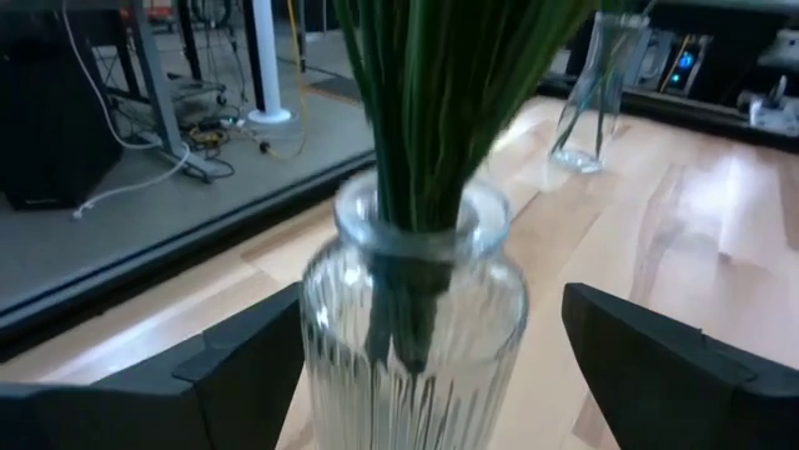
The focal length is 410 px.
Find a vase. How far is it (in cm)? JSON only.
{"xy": [589, 116], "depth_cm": 41.3}
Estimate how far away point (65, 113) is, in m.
1.731
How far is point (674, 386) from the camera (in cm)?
6.9
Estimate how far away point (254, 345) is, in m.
0.074
